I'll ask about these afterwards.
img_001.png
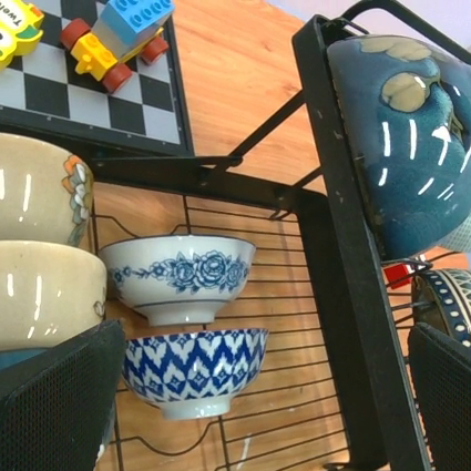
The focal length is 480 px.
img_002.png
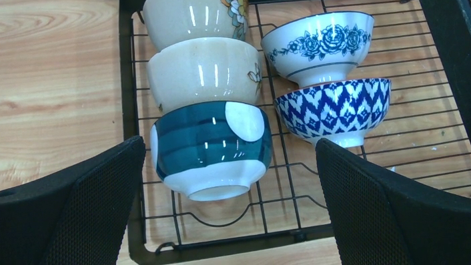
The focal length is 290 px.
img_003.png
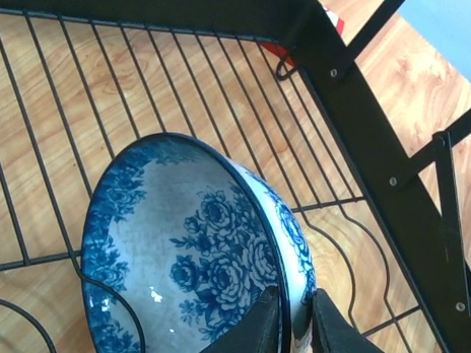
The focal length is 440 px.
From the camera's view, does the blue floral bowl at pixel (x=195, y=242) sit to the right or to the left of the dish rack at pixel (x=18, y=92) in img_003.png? right
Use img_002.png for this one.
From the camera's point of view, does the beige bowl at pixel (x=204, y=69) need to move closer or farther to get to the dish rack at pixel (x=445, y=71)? closer
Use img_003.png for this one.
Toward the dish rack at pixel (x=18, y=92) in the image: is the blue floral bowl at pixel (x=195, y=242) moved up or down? up
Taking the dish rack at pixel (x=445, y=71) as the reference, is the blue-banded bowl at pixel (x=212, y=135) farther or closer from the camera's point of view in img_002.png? farther
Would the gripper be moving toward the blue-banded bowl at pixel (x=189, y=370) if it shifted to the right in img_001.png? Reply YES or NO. NO
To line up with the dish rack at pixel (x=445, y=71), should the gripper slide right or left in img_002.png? right
